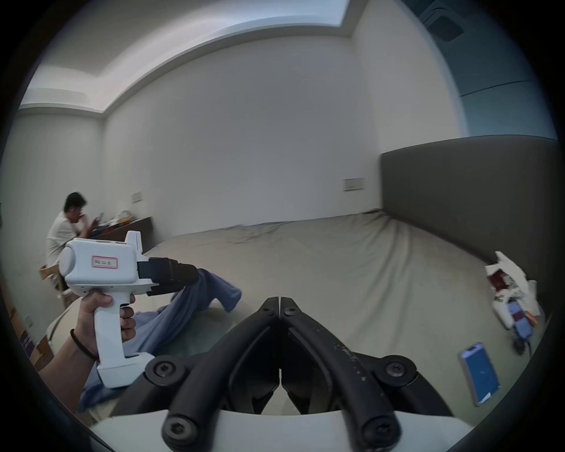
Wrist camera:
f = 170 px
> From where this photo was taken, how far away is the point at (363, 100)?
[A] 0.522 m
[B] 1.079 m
B
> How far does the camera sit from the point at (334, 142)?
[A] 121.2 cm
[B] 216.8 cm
A
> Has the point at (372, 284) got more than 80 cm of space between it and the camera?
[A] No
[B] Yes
A
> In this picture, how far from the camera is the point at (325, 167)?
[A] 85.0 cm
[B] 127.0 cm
B
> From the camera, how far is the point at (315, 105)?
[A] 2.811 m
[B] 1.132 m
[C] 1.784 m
B
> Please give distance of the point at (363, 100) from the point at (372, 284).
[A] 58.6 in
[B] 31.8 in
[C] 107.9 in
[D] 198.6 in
A
